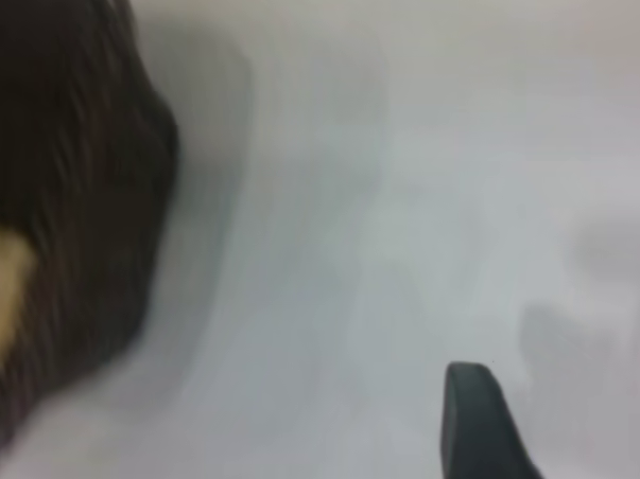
If I'm looking through this camera, how far away is the basket located at (79, 200) in cm? Close to 23.0 centimetres.
From the camera, how far is the surface at (414, 36) in cm? 29.6 centimetres.
How far away from the viewer does the surface at (466, 11) sit in cm? It's about 29.0 centimetres away.
Nearer to camera: the surface at (612, 223), or the surface at (161, 229)? Going with the surface at (612, 223).
